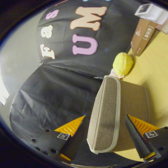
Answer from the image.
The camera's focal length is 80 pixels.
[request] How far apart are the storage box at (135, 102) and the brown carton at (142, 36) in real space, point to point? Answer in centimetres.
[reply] About 34.1 cm apart.
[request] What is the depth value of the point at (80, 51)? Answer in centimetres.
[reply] Around 86.5 cm.
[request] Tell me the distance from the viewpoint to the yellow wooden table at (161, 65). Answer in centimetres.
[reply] 15.2 cm, roughly.
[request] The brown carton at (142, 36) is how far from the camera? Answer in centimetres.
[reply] It's about 20.4 cm away.
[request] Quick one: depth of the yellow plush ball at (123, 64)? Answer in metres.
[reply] 0.378 m.
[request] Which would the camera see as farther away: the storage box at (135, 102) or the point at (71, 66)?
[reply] It's the point at (71, 66).
